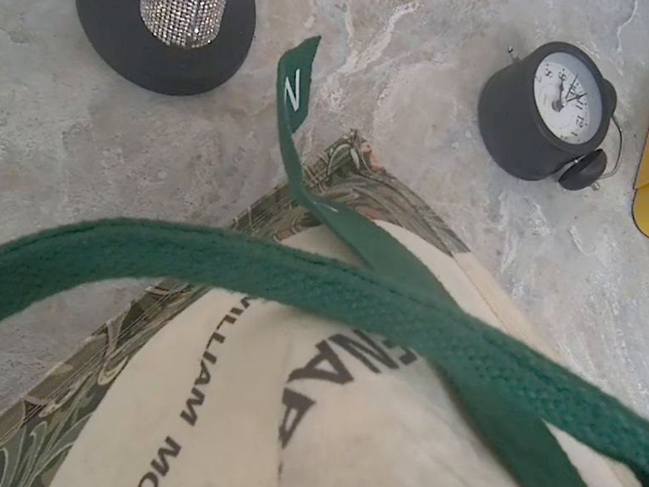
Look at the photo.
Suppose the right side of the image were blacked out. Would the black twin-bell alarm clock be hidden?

yes

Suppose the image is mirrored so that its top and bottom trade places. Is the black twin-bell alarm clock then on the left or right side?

right

